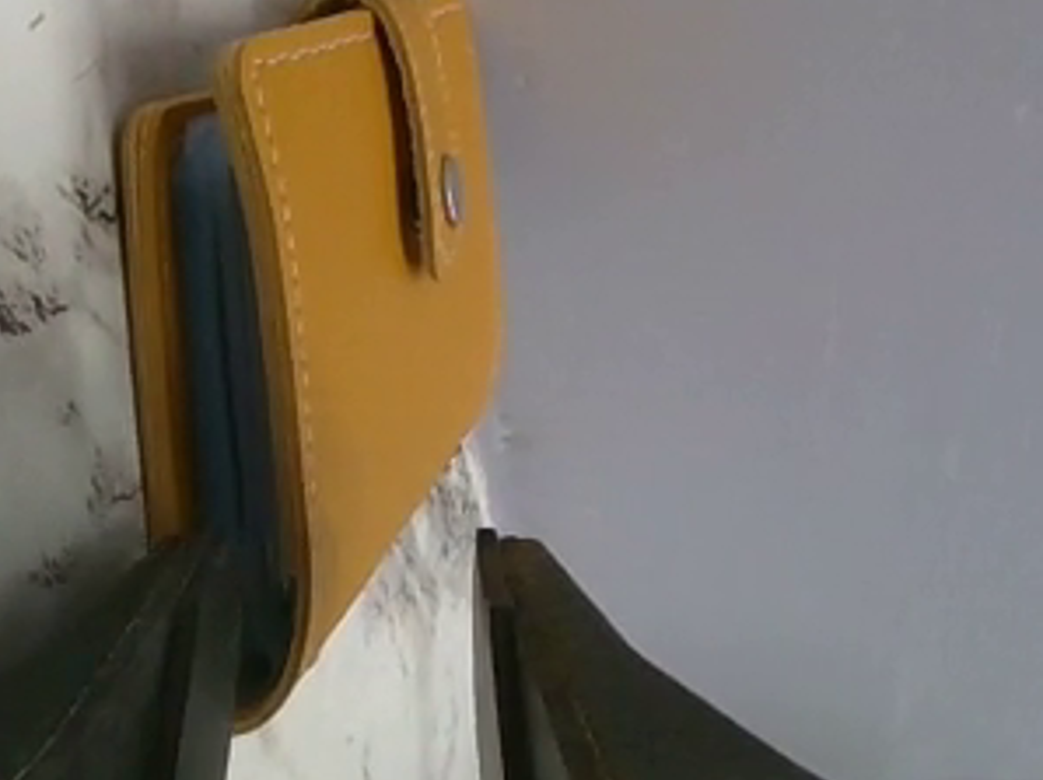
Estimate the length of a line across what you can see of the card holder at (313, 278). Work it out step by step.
Actual span: about 6.7 cm
Edges: (292, 26), (341, 615)
Apparent span = sqrt((341 - 292)^2 + (615 - 26)^2) = 591 px
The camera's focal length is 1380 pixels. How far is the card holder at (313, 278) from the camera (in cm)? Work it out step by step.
Depth = focal length * actual span / apparent span = 1380 * 6.7 / 591 = 15.6 cm
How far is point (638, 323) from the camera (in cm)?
28.0
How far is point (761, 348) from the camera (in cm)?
27.9
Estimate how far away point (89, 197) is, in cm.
13.7
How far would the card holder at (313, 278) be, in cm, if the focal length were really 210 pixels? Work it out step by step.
Depth = focal length * actual span / apparent span = 210 * 6.7 / 591 = 2.4 cm
